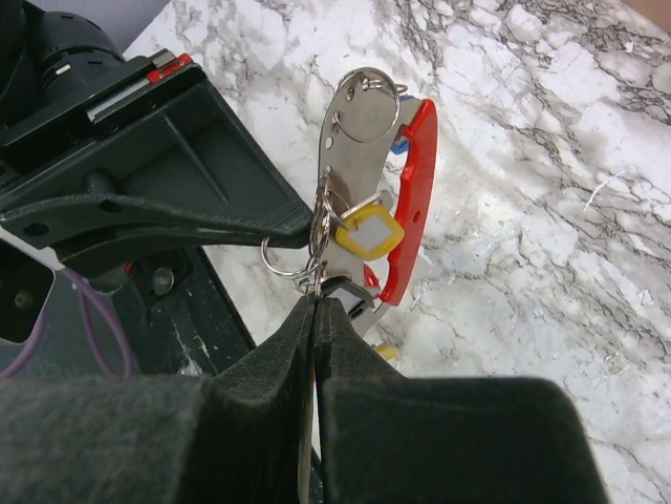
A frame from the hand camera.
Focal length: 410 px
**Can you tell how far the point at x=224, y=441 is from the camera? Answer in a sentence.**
Its depth is about 0.035 m.

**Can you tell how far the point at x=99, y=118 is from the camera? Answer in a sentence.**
Its depth is about 0.163 m.

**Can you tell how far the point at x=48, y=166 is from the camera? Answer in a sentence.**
Its depth is about 0.165 m.

